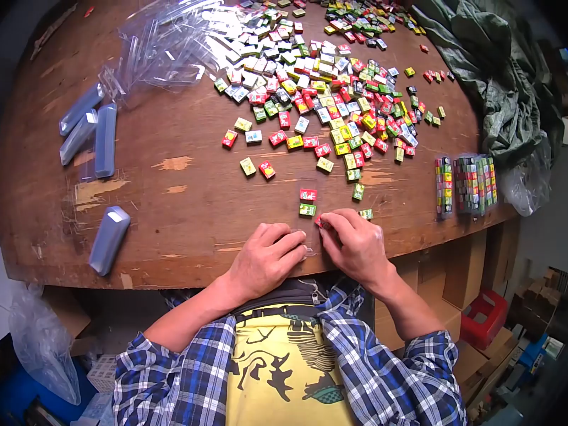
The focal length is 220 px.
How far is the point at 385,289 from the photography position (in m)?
0.302

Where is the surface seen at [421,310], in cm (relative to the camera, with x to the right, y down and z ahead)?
(23.4, 16.1, 28.9)

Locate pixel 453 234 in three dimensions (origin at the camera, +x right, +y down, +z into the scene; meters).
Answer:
(0.422, 0.051, 0.420)

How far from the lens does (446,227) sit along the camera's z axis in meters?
0.412

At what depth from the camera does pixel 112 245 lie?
0.293 meters

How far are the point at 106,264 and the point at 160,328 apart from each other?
160 millimetres

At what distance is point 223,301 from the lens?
11.79 inches

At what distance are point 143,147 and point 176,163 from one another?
0.076 metres

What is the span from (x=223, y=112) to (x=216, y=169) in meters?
0.099

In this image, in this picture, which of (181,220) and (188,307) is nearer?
(188,307)

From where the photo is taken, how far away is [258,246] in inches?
12.12

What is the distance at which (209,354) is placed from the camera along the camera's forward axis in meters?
0.193

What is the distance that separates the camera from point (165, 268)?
0.337 m

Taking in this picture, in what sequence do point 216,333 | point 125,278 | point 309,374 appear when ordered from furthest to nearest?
point 125,278, point 216,333, point 309,374

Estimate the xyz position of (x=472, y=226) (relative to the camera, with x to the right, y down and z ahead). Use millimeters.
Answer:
(506, 33, 422)

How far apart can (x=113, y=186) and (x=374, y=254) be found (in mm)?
451

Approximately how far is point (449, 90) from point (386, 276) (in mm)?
509

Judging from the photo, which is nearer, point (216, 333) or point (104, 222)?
point (216, 333)

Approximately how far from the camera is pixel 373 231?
0.292 metres

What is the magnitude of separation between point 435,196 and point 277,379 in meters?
0.453

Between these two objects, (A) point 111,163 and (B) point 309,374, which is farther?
(A) point 111,163

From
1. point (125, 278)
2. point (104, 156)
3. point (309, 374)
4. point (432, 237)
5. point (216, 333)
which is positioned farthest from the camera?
point (432, 237)

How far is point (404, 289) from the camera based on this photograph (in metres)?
0.303
